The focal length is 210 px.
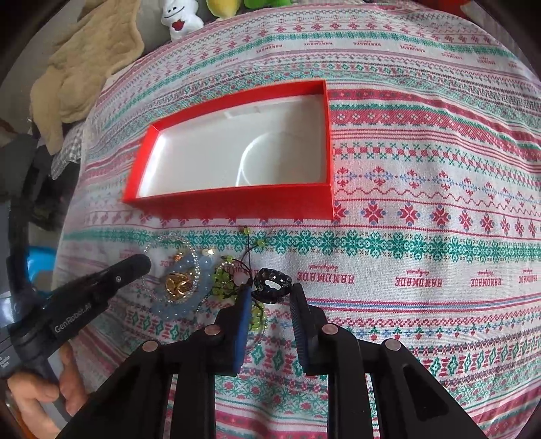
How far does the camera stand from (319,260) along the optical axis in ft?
0.48

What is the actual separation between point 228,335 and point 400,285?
11.9 cm

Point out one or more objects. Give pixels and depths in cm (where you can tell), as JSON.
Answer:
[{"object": "clear beaded bracelet", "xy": [172, 270]}, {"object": "red box", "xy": [230, 202], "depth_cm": 13.9}, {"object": "bed", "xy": [423, 236], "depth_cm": 12.5}, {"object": "black ring", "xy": [273, 286]}]

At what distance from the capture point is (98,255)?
0.23 m

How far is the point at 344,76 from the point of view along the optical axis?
16.5cm

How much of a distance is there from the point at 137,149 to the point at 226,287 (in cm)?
24.3

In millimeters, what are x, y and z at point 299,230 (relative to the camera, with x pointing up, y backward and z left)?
(5, -157, -21)

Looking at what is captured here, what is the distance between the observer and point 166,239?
19.8 centimetres

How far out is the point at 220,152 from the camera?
6.19 inches

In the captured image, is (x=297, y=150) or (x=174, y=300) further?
(x=174, y=300)

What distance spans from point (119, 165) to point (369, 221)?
339 mm

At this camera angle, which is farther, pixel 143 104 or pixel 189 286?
pixel 143 104

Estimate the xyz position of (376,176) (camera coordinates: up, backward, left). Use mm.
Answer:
(49, -146, -84)

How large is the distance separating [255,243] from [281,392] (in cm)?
11.9

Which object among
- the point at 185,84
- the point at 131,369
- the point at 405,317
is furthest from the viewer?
the point at 185,84

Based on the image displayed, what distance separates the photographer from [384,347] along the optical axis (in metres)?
0.06

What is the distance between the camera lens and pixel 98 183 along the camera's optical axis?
255mm

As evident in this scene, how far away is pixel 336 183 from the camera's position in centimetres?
15.8
